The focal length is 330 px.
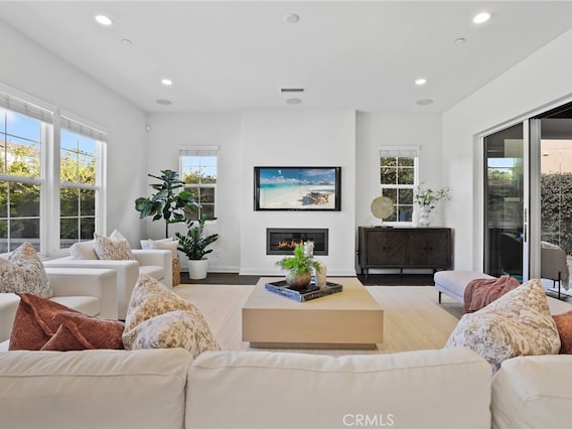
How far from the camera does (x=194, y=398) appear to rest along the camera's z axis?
2.63 ft

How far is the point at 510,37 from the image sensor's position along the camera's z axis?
3.17m

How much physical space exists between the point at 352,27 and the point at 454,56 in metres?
1.36

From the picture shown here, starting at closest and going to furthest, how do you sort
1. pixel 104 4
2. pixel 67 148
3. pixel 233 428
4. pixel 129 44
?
pixel 233 428 < pixel 104 4 < pixel 129 44 < pixel 67 148

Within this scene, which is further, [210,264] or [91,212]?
[210,264]

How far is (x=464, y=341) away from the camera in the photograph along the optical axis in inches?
40.2

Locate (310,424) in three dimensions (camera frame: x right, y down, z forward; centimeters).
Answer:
(6, 48, 76)

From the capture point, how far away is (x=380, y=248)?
541 centimetres

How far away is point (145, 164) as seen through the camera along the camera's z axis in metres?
5.98

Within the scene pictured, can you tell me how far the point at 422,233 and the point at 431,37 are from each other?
309 cm

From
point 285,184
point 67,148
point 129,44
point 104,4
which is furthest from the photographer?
point 285,184

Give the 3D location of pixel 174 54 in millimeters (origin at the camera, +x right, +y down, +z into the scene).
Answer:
(-1214, -1744, 3654)

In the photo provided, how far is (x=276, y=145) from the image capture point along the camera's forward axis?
18.6ft

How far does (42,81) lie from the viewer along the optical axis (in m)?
3.53

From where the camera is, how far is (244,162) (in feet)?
18.7

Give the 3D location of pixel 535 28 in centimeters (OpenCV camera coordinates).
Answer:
(228, -170, 301)

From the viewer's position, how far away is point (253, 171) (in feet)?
18.6

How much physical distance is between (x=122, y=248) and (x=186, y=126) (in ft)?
9.62

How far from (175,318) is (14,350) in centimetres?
44

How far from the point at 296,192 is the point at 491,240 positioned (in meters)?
2.99

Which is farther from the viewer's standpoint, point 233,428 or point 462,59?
point 462,59

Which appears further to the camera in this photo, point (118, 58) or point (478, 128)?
point (478, 128)

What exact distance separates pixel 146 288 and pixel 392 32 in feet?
10.3
